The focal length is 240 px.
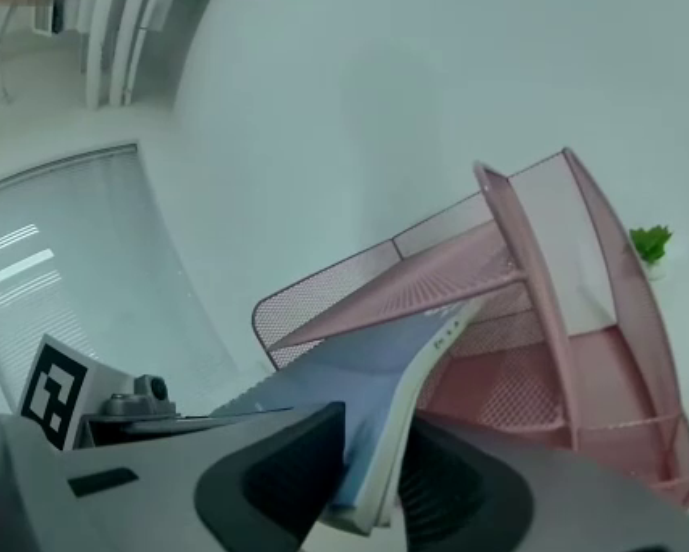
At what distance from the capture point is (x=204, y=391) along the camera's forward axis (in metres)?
1.15

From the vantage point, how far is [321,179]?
0.73 metres

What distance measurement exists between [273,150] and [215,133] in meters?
0.48

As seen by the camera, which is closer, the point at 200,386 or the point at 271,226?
the point at 271,226

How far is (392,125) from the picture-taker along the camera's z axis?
559 mm

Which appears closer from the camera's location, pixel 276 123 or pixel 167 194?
pixel 276 123

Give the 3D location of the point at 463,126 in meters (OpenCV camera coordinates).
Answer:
(0.256, -0.336, 0.460)

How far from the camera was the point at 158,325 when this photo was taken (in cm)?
111.0

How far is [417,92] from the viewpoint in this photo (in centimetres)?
49.5

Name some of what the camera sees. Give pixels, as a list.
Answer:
- notebook (367, 389)

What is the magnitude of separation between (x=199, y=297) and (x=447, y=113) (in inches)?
56.32

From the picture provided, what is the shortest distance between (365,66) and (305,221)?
49.1 centimetres

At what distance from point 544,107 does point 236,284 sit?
4.172 ft

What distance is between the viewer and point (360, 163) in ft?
2.13

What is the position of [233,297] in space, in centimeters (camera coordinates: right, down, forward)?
(-56.6, 10.5, 119.3)

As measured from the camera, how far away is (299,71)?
0.68 meters

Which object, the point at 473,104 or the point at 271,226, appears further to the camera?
the point at 271,226

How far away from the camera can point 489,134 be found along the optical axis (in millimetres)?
433
